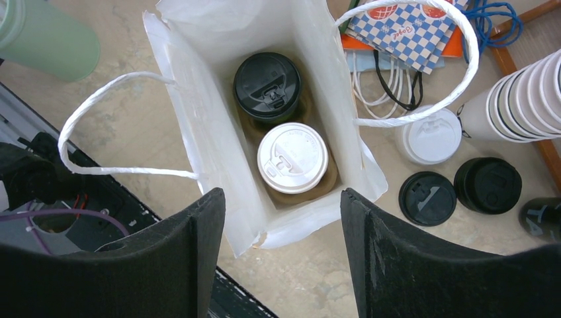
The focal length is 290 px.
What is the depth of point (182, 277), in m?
0.09
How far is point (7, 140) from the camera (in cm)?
51.5
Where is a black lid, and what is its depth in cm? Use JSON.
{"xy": [427, 195], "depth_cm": 45.7}
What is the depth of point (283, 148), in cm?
36.1
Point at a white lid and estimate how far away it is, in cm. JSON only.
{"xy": [293, 158], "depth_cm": 35.8}
